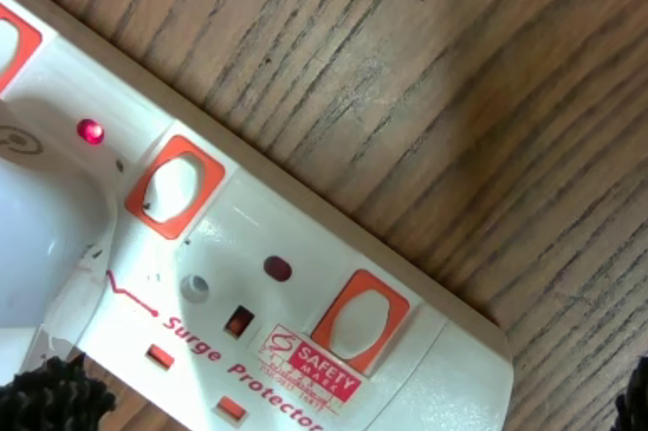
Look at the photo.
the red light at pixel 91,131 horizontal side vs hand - Left.
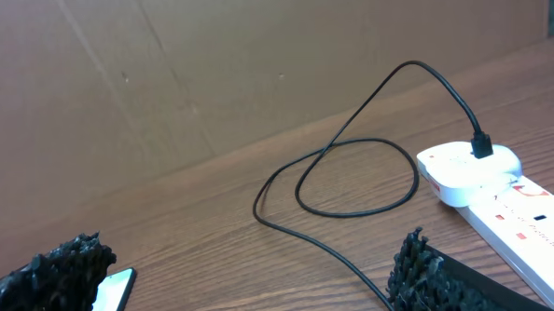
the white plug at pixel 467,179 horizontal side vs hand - Right.
